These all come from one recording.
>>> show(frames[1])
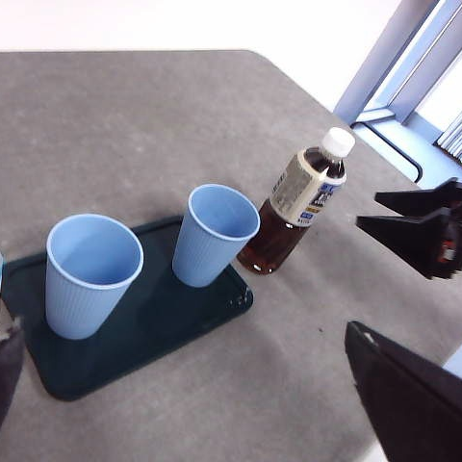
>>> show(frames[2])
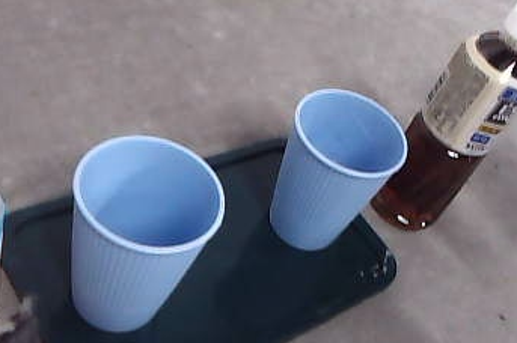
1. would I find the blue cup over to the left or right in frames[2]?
left
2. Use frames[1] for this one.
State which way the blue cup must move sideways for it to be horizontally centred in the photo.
right
